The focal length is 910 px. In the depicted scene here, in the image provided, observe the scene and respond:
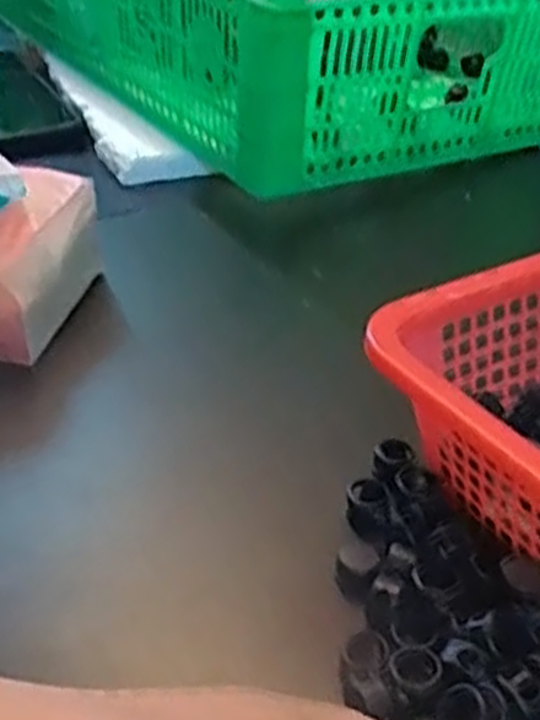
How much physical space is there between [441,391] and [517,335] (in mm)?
77

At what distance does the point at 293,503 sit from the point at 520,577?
0.099 metres

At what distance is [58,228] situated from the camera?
44.2 centimetres

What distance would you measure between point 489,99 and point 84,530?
1.358ft

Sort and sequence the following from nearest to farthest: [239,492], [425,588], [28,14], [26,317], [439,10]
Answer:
[425,588], [239,492], [26,317], [439,10], [28,14]

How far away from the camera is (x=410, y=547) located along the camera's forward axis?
1.047 feet

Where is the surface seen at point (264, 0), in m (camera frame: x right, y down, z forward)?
(-0.003, -0.178, 0.497)

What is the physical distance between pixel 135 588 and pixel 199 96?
0.366m

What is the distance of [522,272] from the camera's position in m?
0.364

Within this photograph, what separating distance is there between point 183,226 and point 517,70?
24.3cm

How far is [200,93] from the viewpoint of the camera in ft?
1.952

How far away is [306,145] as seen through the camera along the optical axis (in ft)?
1.812

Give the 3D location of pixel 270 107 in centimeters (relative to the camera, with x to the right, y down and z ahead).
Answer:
(0.1, -13.7, 53.5)

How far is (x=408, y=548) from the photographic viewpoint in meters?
0.318

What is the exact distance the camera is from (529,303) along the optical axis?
369 mm

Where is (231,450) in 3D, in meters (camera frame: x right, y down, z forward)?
(-0.017, 0.039, 0.390)

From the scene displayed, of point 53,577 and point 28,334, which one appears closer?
point 53,577

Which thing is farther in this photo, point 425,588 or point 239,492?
point 239,492

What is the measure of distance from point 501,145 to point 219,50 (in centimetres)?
20.8

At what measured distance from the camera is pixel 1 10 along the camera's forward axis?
0.817 m

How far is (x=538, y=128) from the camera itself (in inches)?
26.05

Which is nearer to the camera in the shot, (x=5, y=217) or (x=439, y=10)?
(x=5, y=217)

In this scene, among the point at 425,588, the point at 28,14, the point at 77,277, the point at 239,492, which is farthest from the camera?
the point at 28,14
